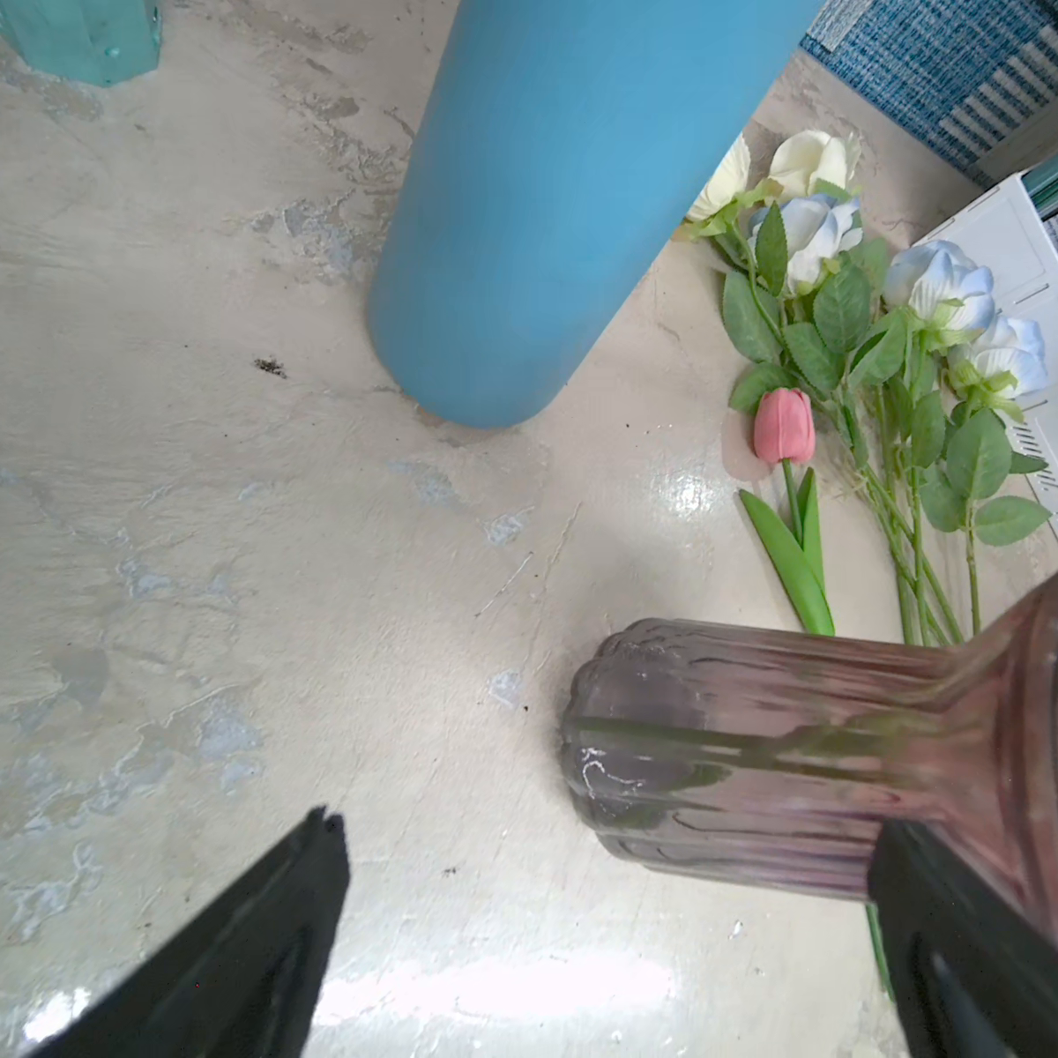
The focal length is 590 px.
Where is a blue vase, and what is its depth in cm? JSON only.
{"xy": [531, 209], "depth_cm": 16.8}
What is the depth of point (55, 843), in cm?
19.2
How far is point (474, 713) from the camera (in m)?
0.26
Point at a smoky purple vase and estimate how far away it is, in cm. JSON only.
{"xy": [853, 760], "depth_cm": 15.4}
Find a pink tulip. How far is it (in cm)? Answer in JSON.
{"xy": [782, 425], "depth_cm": 35.2}
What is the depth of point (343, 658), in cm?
24.2
